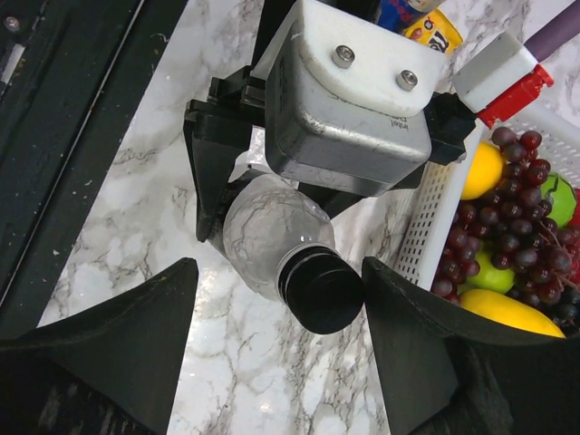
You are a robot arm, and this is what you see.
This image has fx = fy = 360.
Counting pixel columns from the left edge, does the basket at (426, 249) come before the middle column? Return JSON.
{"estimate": "no"}
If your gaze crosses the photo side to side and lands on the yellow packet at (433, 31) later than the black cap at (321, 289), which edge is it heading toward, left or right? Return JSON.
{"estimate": "right"}
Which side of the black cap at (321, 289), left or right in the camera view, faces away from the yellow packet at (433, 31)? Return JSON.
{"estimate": "left"}
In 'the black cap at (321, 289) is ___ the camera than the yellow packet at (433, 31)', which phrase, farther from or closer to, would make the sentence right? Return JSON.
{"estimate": "closer to"}
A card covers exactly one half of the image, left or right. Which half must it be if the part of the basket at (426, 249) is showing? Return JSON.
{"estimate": "left"}
